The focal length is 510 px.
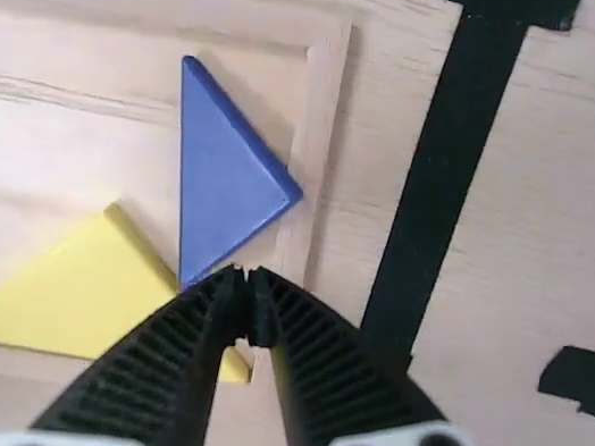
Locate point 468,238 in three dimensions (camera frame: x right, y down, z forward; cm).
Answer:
(5.1, 0.5, 15.7)

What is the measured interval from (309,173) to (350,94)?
0.080 ft

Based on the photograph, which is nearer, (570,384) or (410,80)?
(410,80)

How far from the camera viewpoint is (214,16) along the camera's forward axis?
5.31 inches

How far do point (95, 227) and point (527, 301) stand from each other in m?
0.132

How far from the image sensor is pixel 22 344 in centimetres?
15.8

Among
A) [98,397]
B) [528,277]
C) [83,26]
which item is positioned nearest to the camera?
[98,397]

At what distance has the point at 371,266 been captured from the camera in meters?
0.160

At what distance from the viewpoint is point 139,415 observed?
0.084 metres

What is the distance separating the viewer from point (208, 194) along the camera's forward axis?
143mm

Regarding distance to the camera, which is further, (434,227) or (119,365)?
(434,227)

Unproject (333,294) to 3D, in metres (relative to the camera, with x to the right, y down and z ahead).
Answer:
(0.011, 0.022, 0.163)

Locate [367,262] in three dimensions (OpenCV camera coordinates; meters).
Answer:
(0.021, 0.012, 0.159)

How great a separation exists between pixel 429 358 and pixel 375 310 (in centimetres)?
2.5

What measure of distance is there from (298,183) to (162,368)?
0.224 feet

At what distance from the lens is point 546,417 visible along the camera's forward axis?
178 millimetres

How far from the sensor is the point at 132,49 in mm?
138

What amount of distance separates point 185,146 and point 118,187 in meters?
0.026

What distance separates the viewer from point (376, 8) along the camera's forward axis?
0.135m

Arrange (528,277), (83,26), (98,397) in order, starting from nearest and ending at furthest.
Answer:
(98,397), (83,26), (528,277)

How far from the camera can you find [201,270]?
0.495ft

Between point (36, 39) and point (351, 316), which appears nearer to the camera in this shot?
point (36, 39)

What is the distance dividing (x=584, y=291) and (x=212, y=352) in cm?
11.9
